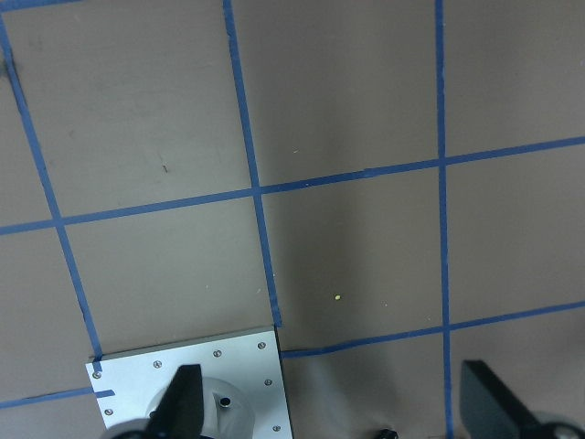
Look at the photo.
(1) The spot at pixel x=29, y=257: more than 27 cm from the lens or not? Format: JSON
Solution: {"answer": true}
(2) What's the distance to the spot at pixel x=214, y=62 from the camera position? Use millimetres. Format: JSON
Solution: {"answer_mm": 475}
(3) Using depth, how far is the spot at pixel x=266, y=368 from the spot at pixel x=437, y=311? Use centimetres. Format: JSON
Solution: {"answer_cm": 25.4}
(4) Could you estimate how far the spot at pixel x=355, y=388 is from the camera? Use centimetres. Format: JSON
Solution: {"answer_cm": 62.3}
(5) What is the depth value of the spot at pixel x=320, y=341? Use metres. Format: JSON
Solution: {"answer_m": 0.594}
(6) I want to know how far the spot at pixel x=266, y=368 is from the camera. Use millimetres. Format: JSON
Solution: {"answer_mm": 583}
